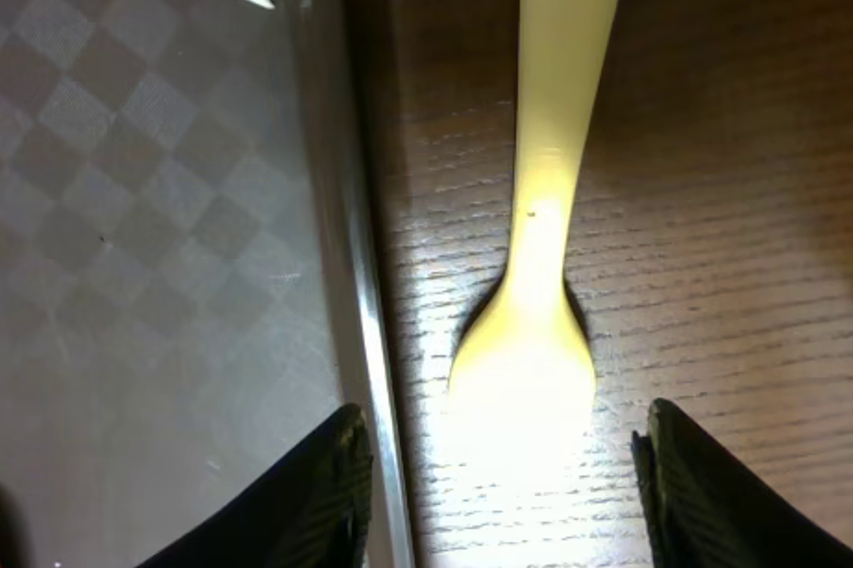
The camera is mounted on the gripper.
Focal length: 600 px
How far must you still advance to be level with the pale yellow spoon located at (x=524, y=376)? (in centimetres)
4.5

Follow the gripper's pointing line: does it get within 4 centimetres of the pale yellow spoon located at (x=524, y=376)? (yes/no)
Yes.

